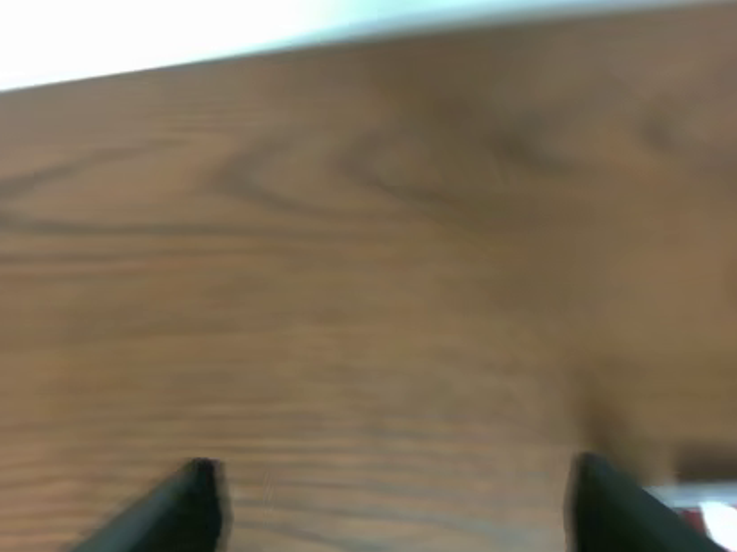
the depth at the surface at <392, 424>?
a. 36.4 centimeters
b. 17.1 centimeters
a
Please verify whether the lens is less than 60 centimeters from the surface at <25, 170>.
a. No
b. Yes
b
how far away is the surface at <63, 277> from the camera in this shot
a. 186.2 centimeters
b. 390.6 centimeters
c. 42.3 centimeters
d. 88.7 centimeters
c
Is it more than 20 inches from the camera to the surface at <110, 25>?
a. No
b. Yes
a
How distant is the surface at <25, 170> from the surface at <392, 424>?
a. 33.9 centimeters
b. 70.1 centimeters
a
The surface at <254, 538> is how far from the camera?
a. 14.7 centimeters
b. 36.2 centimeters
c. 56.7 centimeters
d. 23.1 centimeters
b
